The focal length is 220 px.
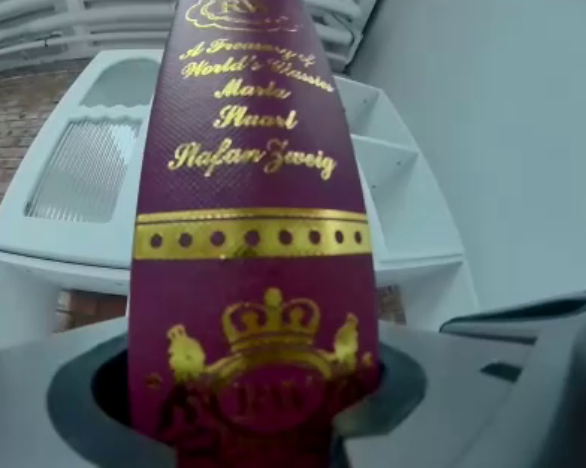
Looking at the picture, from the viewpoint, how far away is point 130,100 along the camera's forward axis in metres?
0.360

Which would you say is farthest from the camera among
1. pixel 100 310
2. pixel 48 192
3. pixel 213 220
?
pixel 100 310

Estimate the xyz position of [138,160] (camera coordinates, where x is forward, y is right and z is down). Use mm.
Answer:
(313, -263, -122)

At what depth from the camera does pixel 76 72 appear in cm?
67.0

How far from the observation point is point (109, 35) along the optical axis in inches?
26.09

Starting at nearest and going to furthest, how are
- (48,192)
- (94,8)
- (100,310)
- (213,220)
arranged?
(213,220) → (48,192) → (100,310) → (94,8)

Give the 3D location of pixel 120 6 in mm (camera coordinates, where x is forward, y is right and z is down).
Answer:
(559, -806, -1145)

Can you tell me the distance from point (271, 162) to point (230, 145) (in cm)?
1.2

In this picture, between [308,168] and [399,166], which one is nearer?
[308,168]

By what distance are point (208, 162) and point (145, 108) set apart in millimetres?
477

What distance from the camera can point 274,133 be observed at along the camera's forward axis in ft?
0.198

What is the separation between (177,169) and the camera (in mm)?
55

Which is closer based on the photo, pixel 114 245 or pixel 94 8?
pixel 114 245

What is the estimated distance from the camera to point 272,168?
0.059 meters

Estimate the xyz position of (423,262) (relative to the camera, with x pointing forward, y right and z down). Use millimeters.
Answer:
(473, 276, 64)

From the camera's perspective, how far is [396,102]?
1.070m

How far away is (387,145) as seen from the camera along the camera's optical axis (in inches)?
22.95

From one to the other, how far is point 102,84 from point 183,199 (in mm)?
637

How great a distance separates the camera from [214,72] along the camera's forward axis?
0.195 feet

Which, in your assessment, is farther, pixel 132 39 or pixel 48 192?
pixel 132 39

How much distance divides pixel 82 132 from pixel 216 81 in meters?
0.482

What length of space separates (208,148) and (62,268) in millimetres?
356

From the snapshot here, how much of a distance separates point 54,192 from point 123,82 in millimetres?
342
